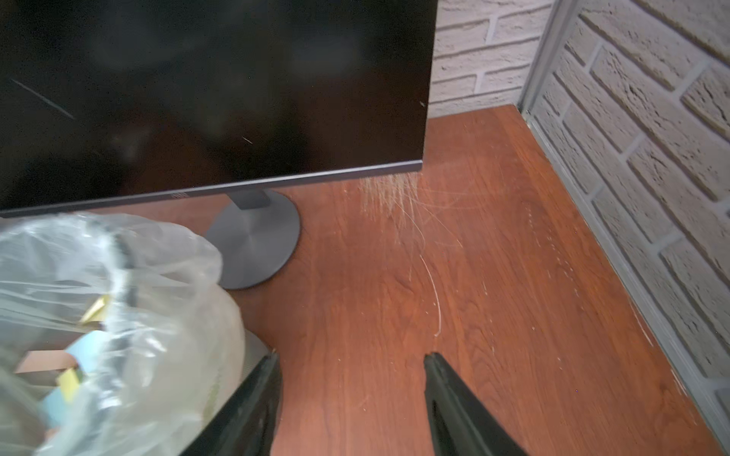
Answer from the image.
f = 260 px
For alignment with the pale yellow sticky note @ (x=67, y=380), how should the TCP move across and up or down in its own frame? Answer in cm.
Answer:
The gripper should go 28.0 centimetres to the left and 15.2 centimetres down.
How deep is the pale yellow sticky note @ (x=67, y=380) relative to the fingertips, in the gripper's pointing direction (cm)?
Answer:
Close to 9.4 centimetres.
